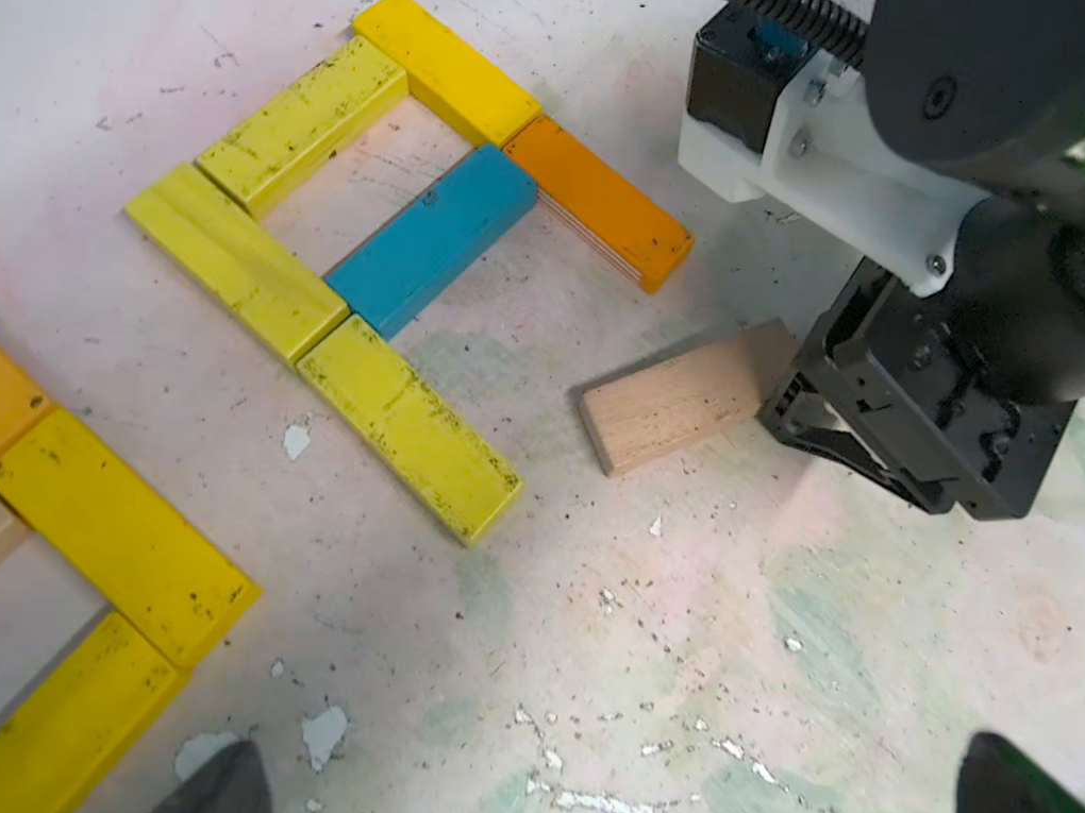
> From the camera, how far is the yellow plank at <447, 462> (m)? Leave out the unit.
0.253
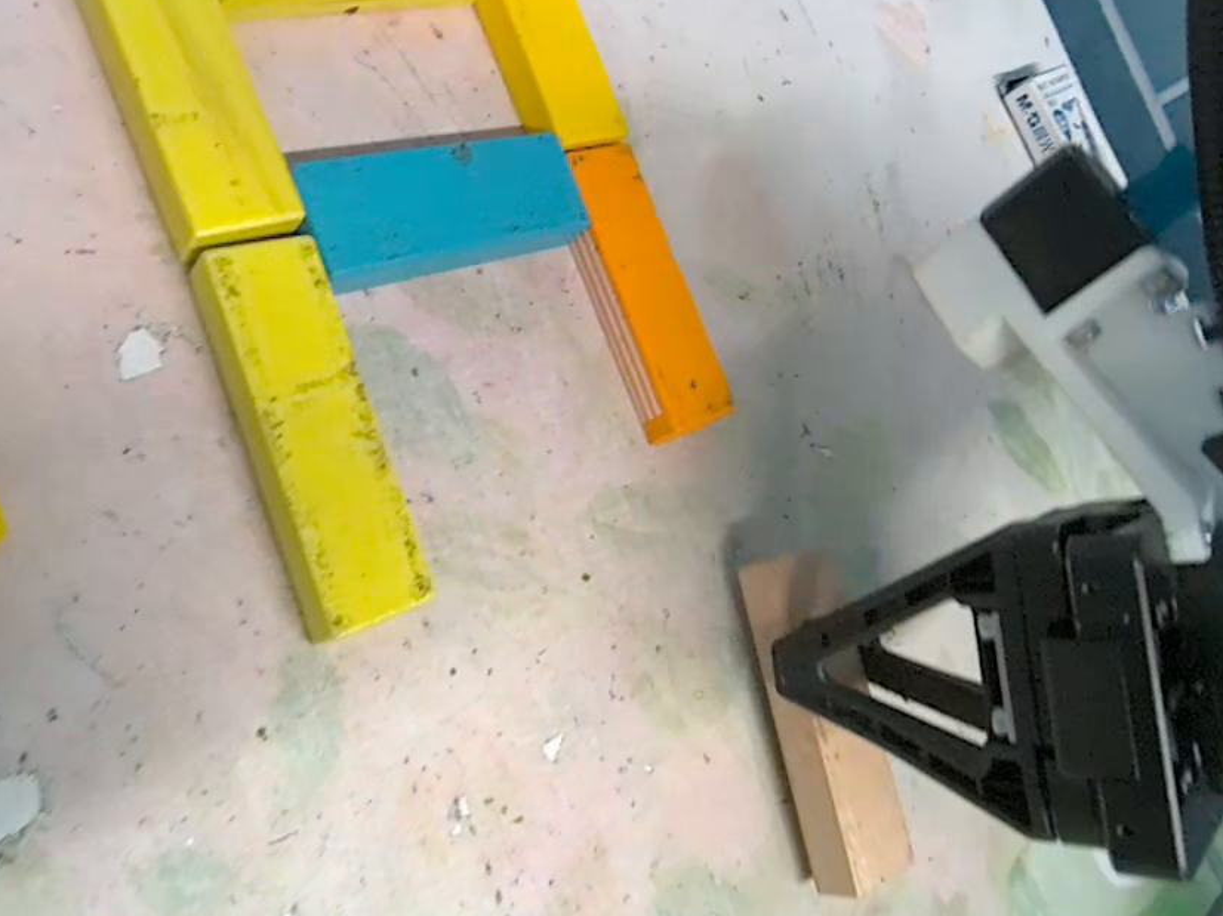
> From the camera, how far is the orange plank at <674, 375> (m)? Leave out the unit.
0.301
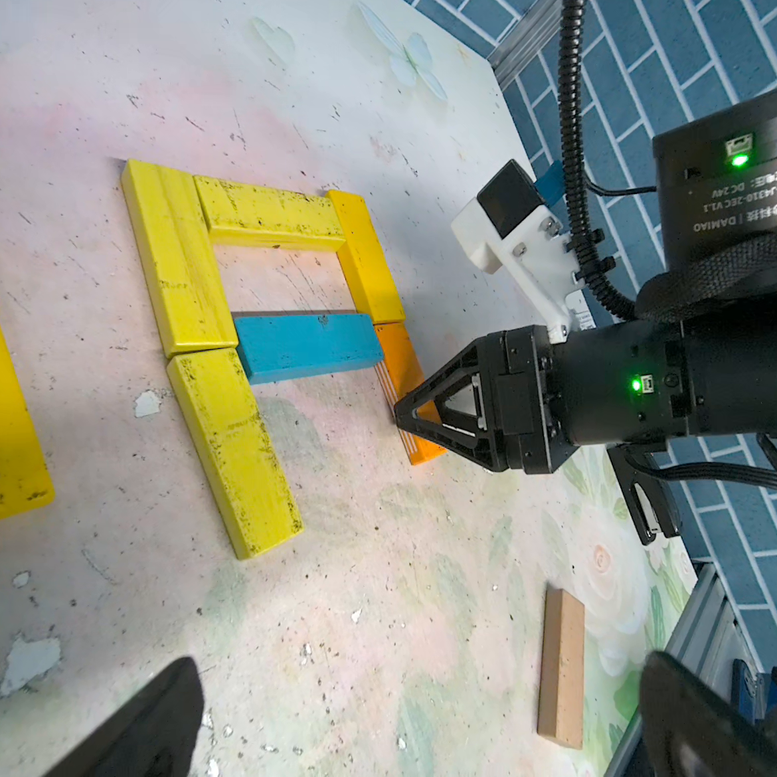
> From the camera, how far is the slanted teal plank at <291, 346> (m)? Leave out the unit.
0.238
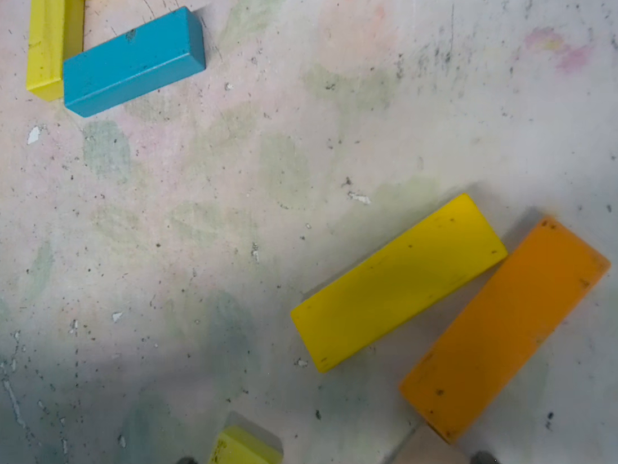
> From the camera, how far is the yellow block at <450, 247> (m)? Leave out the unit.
0.156
